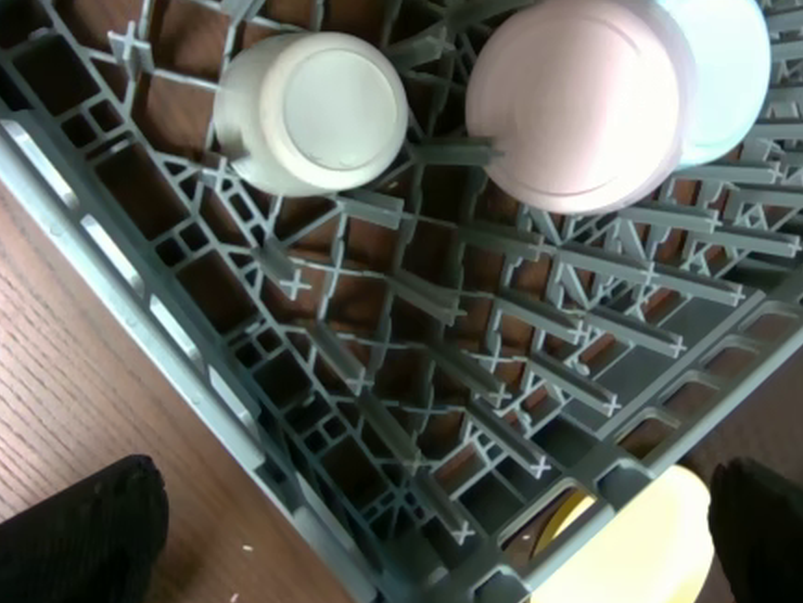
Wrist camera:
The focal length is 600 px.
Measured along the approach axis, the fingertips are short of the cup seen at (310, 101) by 15.9 centimeters.
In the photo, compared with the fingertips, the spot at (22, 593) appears lower.
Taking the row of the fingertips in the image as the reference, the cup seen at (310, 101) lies above it.
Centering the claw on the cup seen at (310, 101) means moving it 4.5 centimeters left and 3.4 centimeters up.
